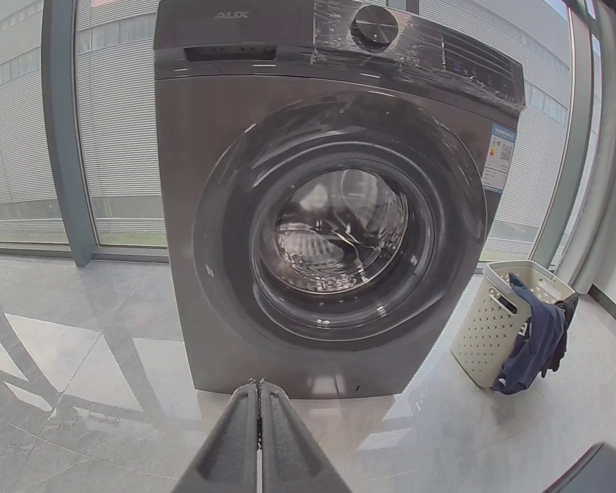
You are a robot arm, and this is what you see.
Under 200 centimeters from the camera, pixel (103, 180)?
yes
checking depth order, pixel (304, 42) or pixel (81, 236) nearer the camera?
pixel (304, 42)
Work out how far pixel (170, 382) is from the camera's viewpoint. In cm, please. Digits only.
57.2
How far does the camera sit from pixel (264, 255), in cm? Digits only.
41.6
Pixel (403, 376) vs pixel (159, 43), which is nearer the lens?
pixel (159, 43)
